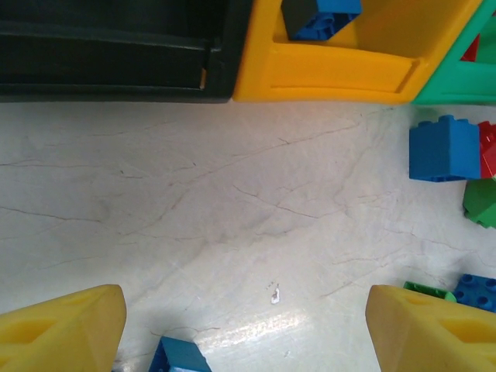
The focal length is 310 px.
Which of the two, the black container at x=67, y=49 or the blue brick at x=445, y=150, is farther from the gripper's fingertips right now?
blue brick
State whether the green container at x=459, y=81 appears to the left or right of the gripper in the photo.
right
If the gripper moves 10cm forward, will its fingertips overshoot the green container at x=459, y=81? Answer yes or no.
No
